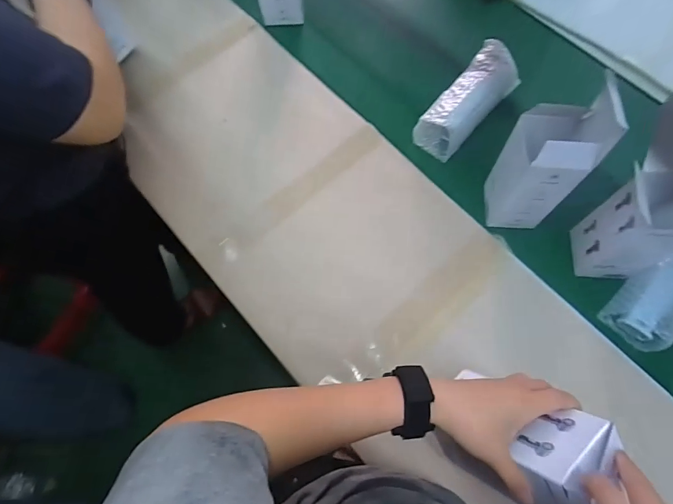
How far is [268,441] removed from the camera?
0.29 meters

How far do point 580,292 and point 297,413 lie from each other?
1.503 ft

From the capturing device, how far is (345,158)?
1.972 ft

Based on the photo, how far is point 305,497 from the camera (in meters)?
0.37

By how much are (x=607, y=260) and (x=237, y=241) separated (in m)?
0.50

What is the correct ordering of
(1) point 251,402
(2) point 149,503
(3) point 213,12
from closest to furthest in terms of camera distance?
(2) point 149,503 → (1) point 251,402 → (3) point 213,12

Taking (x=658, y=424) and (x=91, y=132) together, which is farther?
(x=658, y=424)

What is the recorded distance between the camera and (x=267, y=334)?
553 mm

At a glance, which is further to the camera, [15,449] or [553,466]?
[15,449]

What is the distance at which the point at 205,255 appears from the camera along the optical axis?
575 millimetres

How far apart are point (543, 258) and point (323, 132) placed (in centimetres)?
38.9

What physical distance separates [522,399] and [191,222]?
472mm

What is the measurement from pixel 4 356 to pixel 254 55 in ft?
2.27

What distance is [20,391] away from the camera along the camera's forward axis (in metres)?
0.77

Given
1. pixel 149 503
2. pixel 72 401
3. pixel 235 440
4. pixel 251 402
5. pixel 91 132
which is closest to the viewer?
pixel 149 503

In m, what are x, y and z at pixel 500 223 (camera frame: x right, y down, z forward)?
(0.238, -0.042, 0.569)

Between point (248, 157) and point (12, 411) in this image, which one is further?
point (12, 411)

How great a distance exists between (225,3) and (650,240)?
29.30 inches

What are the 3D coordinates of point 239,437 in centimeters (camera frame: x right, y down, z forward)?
(-6.4, 12.5, 27.4)

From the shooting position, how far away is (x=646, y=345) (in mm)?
504

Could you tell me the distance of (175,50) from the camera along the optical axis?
71.0 cm

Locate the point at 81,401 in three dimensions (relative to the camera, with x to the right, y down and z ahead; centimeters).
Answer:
(-52.8, 31.1, 86.8)

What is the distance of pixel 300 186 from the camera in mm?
598
